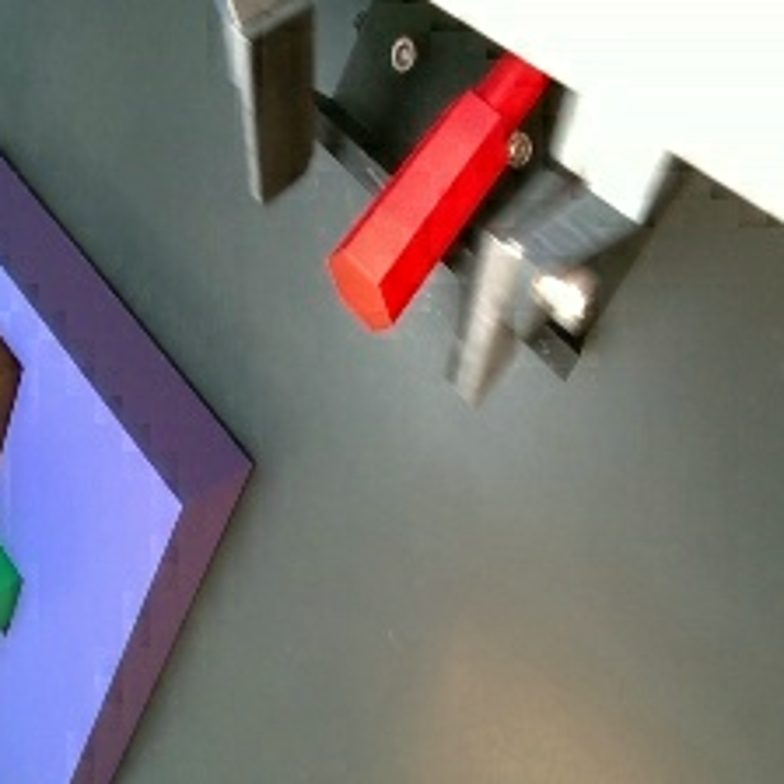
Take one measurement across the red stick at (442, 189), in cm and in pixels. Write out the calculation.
Physical size ≈ 2.3 cm
Edge pixels: (404, 161), (474, 214)
Size in the image = √((474 − 404)² + (214 − 161)²) = 88 px
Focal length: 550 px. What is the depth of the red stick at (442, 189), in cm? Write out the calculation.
Depth = focal length × physical size ÷ size in the image = 550 × 2.3 ÷ 88 = 14.4 cm
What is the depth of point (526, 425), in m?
0.209
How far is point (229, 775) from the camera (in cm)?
29.8
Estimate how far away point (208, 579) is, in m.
0.289
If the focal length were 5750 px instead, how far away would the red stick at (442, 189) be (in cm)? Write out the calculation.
Depth = focal length × physical size ÷ size in the image = 5750 × 2.3 ÷ 88 = 150.3 cm
